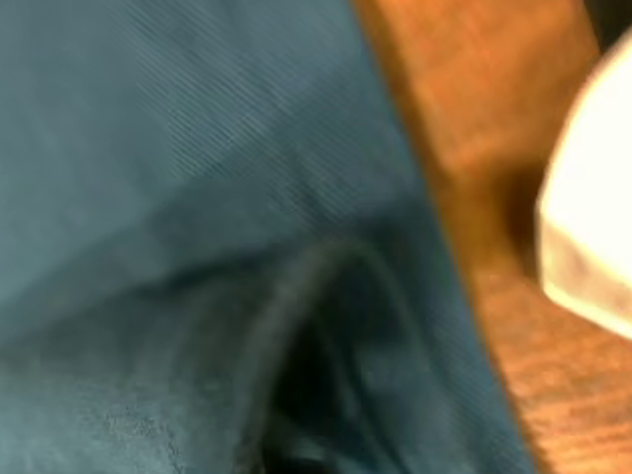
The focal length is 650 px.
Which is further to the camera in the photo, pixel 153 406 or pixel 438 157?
pixel 153 406

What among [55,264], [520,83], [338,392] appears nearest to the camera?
[520,83]

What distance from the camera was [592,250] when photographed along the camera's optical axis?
87 mm

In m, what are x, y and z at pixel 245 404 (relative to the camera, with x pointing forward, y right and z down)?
(0.128, -0.014, 0.033)

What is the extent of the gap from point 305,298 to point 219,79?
4.2cm

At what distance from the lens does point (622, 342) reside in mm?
102

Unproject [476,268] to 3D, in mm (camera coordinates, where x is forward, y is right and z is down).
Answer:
(106, 25, 5)

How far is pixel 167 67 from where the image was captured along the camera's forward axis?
118 mm

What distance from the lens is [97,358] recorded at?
0.143 m

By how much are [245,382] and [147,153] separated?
0.049 meters

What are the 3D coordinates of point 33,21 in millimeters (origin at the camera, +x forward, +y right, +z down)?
(126, -57, -43)

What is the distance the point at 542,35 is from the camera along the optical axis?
0.316 feet

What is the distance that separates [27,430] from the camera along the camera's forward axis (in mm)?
159

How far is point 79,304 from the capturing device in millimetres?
142

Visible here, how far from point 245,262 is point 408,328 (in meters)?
0.032

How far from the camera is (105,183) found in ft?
0.426

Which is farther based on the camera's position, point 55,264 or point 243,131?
point 55,264

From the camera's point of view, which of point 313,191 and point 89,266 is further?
point 89,266

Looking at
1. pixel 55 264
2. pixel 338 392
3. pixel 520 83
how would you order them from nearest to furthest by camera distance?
pixel 520 83, pixel 338 392, pixel 55 264

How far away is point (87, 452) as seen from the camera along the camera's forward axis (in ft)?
0.496

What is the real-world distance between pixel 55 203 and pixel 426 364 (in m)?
0.084

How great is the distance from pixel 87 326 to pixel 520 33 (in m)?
0.104

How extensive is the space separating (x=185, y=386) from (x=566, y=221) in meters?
0.082
